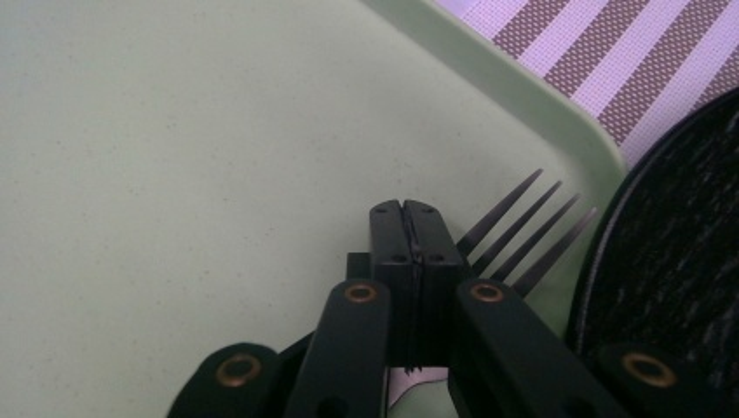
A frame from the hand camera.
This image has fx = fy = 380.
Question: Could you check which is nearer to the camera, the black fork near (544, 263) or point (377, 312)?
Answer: point (377, 312)

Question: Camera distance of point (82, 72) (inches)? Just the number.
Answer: 5.0

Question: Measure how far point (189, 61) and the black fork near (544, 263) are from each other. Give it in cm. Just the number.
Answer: 13.3

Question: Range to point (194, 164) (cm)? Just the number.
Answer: 12.0

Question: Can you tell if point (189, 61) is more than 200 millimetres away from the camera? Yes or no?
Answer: No.

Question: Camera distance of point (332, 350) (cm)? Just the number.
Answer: 5.5

